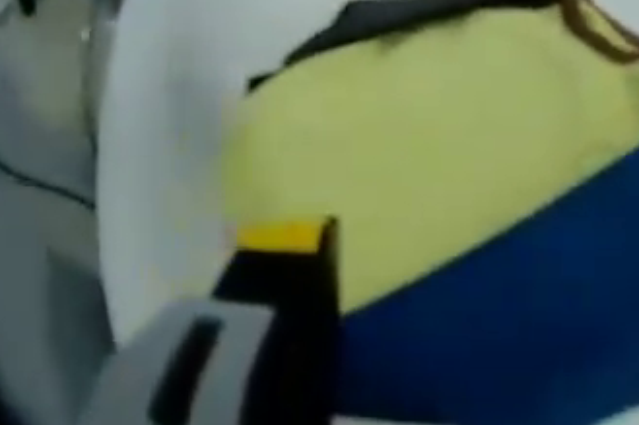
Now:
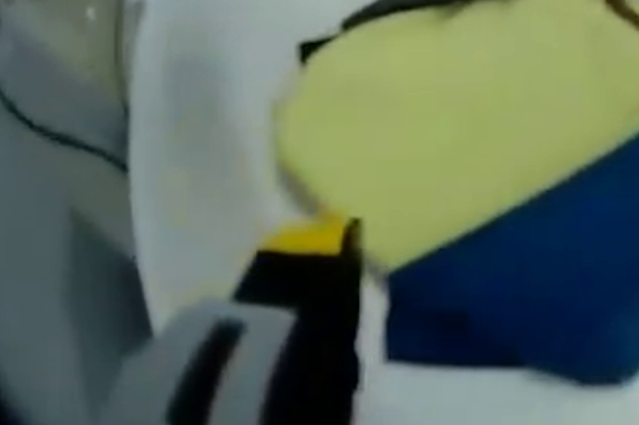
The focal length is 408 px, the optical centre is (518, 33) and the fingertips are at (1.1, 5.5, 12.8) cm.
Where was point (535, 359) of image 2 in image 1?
[479, 423]
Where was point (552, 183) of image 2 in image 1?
[508, 223]
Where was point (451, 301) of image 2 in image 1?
[400, 353]
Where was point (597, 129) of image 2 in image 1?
[555, 162]
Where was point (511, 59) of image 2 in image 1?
[457, 90]
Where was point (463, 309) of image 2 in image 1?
[411, 363]
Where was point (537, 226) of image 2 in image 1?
[491, 270]
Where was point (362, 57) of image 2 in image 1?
[309, 91]
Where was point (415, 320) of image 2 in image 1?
[362, 373]
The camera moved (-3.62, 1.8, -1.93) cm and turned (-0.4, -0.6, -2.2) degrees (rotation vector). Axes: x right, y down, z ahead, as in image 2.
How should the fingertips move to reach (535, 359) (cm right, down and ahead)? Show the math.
Same point in image 1: (479, 423)
Lens distortion: too large to triangulate
Depth: about 14.4 cm
Right of the camera: about 0.8 cm
Down from the camera: about 15.1 cm
From the fingertips = (right, down, depth) - fingertips = (0.8, 15.1, 14.4) - (1.1, 5.5, 12.8) = (-0.3, 9.6, 1.6) cm
Between the fingers? no
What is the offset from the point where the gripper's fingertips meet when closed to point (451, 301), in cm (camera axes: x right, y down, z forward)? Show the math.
Same point in image 1: (400, 353)
Lens distortion: too large to triangulate
Depth: about 16.6 cm
Right of the camera: about -3.3 cm
Down from the camera: about 13.1 cm
From the fingertips = (right, down, depth) - fingertips = (-3.3, 13.1, 16.6) - (1.1, 5.5, 12.8) = (-4.4, 7.6, 3.8) cm
Between the fingers? no
